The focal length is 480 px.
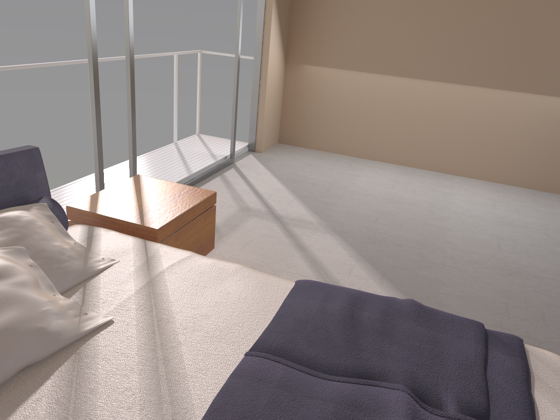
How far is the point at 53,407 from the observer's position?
51.6 inches

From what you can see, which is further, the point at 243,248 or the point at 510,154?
the point at 510,154

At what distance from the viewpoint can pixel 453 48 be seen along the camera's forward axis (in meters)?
5.25

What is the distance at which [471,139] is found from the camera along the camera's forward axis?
549 cm

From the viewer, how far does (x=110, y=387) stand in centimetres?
139

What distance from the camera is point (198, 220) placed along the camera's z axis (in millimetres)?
2777

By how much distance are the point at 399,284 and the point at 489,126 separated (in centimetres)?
301

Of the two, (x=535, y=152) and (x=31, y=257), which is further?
(x=535, y=152)

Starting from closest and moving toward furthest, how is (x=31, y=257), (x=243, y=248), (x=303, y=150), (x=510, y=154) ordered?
(x=31, y=257), (x=243, y=248), (x=510, y=154), (x=303, y=150)

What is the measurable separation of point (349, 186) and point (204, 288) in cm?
326

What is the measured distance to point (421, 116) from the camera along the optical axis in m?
5.60

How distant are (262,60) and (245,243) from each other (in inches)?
105

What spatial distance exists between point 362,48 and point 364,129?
0.94 meters

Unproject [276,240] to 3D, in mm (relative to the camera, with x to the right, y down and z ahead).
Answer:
(-27, 233, 3660)

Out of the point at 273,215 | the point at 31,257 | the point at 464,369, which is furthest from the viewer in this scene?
the point at 273,215

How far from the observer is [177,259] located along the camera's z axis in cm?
211

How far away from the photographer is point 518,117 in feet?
17.2

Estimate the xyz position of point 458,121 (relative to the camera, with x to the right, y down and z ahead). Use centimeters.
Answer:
(201, -100, 548)

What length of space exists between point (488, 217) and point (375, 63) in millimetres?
2221

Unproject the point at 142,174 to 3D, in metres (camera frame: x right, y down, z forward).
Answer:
(-1.29, -0.34, 4.55)

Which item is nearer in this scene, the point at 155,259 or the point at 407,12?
the point at 155,259

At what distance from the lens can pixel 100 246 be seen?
214 centimetres

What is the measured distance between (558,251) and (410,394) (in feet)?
10.4
